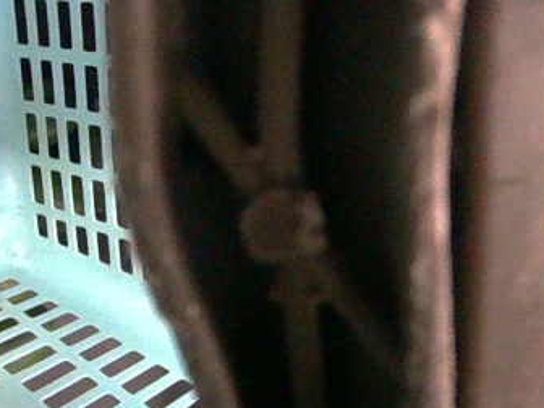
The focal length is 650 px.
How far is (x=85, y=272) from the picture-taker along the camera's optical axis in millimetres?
325

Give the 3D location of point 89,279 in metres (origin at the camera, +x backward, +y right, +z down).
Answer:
(-0.324, -0.092, 0.038)

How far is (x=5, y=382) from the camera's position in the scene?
264 millimetres

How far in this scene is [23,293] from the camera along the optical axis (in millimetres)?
323

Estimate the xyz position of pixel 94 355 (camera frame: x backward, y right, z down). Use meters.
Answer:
(-0.285, -0.080, 0.068)

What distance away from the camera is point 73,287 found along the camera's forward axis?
1.061 ft

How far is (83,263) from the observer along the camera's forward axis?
0.325 meters

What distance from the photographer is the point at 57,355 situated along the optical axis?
282mm

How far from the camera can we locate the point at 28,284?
0.331 meters

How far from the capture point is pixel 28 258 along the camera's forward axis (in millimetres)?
343

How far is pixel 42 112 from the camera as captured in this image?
311mm

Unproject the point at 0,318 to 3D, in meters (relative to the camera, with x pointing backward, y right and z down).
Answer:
(-0.302, -0.130, 0.055)
